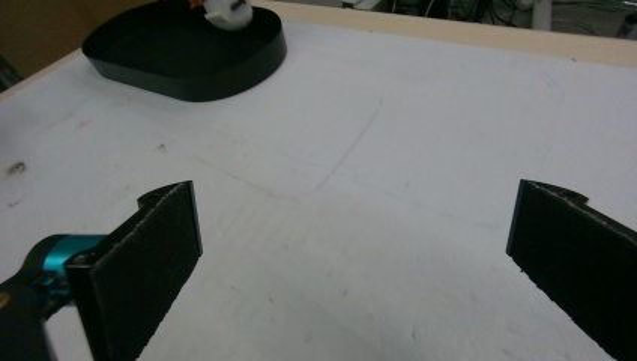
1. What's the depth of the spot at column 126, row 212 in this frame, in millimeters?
259 mm
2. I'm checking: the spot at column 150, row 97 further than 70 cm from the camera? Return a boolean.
false
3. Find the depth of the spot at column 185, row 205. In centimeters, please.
8.5 cm
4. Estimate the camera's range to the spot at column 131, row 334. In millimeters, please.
63 mm
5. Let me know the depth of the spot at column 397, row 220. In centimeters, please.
21.2 cm
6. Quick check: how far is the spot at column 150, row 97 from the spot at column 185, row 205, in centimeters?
33.8 cm
